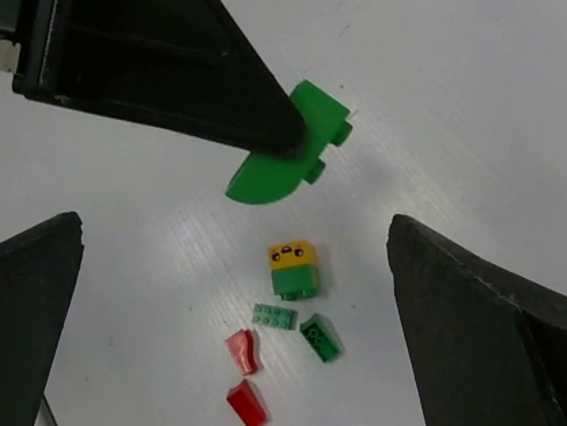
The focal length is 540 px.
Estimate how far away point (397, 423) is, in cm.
38.9
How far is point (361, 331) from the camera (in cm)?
41.6
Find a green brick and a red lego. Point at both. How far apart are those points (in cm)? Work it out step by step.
Green brick: pixel (269, 316), depth ≈ 43.6 cm
Red lego: pixel (242, 398), depth ≈ 41.6 cm
Difference in the image plane ≈ 6.2 cm
Depth difference = 43.6 − 41.6 = 2.0 cm
Distance = √(difference in the image plane² + depth difference²) = √(6.2² + 2.0²) = 6.5 cm
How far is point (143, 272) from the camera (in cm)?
49.4
